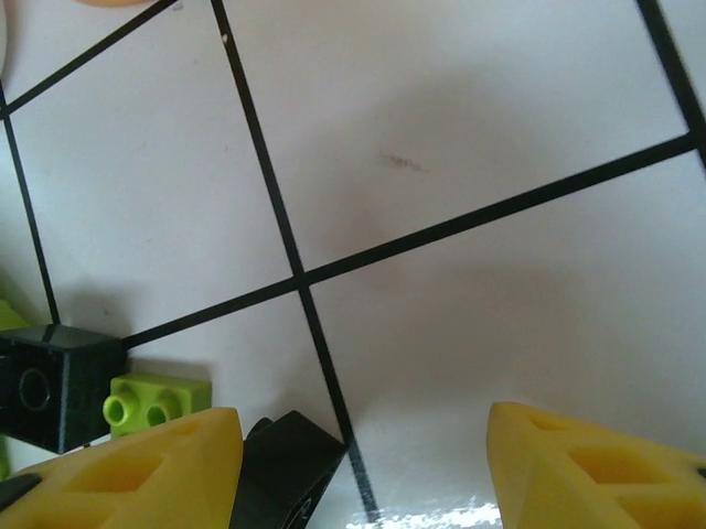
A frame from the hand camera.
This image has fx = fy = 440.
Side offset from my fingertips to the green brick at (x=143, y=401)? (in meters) 0.065 m left
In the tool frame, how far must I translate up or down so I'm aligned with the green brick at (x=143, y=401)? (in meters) 0.022 m down
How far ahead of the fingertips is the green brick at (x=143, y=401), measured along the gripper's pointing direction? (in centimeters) around 3.1 cm
